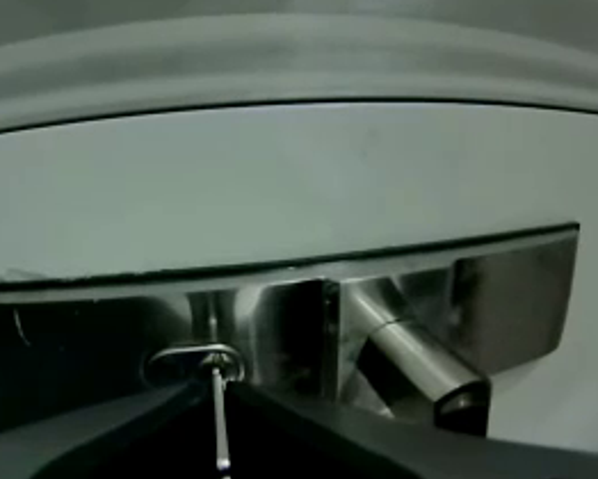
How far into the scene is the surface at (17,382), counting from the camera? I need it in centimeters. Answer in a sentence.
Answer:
The surface at (17,382) lies at roughly 10.5 cm from the camera.
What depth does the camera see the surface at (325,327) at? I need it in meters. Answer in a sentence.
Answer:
From the viewpoint of this photo, the surface at (325,327) is 0.133 m away.
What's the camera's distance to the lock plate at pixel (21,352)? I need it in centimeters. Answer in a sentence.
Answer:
From where the picture was taken, the lock plate at pixel (21,352) is about 10.3 cm away.
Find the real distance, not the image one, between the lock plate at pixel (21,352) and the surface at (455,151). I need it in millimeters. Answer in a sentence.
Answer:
The segment joining the lock plate at pixel (21,352) and the surface at (455,151) has a length of 195 mm.
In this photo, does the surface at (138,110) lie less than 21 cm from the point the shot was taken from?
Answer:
Yes.
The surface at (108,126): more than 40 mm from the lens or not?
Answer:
Yes.
